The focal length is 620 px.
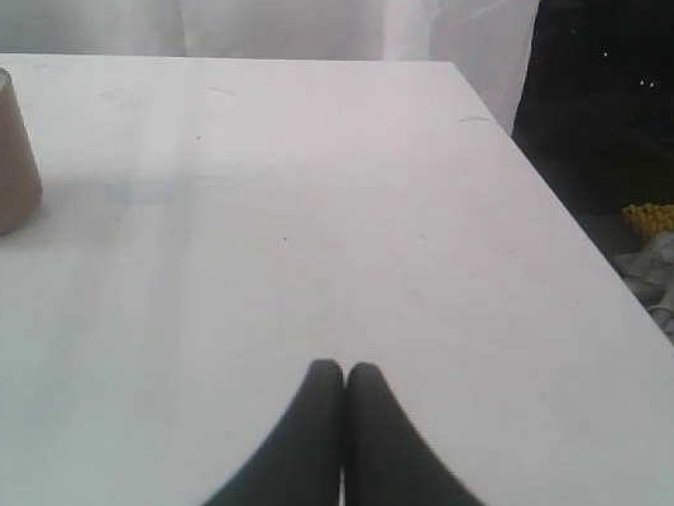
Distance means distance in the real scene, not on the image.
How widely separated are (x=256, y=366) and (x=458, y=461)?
0.11 meters

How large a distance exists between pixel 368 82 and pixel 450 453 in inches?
18.33

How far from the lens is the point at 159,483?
0.28 metres

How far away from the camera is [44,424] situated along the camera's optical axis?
29.9cm

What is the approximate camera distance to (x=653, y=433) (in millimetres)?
303

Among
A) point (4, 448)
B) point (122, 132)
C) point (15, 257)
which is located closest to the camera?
point (4, 448)

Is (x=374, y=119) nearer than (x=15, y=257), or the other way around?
(x=15, y=257)

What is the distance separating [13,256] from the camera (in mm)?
404

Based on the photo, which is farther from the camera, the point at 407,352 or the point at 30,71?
the point at 30,71

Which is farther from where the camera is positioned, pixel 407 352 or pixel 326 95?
pixel 326 95

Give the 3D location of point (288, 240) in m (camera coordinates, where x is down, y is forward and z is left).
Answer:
(-0.008, 0.425, 0.033)

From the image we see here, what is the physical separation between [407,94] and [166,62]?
0.904 feet

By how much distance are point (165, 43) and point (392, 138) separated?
348 millimetres

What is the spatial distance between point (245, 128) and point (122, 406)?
322 mm

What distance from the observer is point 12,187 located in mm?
405

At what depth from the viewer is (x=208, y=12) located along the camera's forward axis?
28.63 inches

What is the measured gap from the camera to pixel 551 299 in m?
0.38

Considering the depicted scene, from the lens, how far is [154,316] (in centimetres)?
36.0

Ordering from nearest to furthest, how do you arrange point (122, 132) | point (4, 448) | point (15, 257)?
1. point (4, 448)
2. point (15, 257)
3. point (122, 132)

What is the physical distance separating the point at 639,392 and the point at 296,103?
416mm

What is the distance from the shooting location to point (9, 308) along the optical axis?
1.194ft

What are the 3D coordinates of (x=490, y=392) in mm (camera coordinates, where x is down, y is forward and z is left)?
(72, 322, -79)

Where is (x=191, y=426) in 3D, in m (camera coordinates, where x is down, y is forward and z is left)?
(0.082, 0.300, 0.069)
